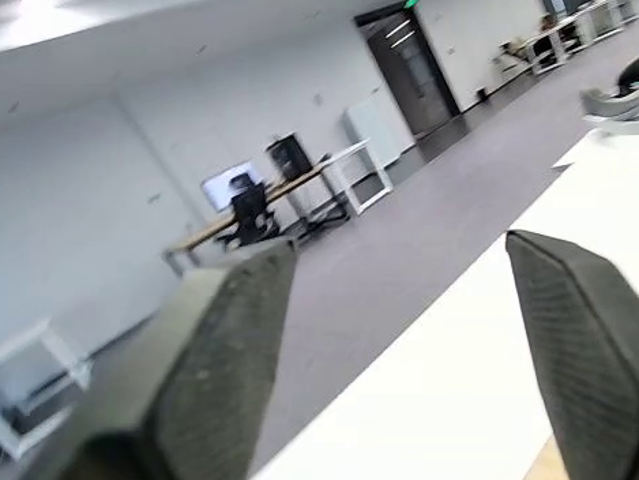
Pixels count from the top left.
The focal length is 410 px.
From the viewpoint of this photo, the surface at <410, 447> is 37.2 centimetres away.
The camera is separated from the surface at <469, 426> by 36.0 centimetres.
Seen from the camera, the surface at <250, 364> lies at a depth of 7.8 centimetres.
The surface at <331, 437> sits 43.4 centimetres from the camera.
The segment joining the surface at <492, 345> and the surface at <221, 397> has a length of 42.5 centimetres.
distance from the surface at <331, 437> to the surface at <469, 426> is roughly 14.6 centimetres
